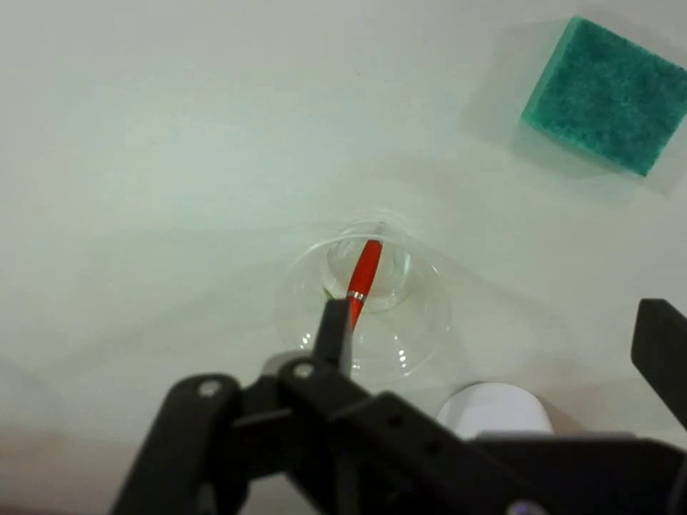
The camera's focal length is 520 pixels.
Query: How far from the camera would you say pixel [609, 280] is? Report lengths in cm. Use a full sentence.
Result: The image puts pixel [609, 280] at a depth of 34.2 centimetres.
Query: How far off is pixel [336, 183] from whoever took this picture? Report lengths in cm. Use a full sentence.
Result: From the lens, pixel [336, 183] is about 33.4 centimetres away.
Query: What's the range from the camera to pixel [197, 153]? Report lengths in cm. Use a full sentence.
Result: In this image, the depth of pixel [197, 153] is roughly 33.5 centimetres.
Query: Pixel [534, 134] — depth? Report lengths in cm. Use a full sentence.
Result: Pixel [534, 134] appears at a camera distance of 31.0 centimetres.
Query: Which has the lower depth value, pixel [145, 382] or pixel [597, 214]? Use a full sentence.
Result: Depth-wise, of pixel [145, 382] and pixel [597, 214], the nearer is pixel [597, 214].
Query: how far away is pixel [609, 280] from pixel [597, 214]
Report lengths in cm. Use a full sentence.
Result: The distance from pixel [597, 214] to pixel [609, 280] is 4.9 centimetres.
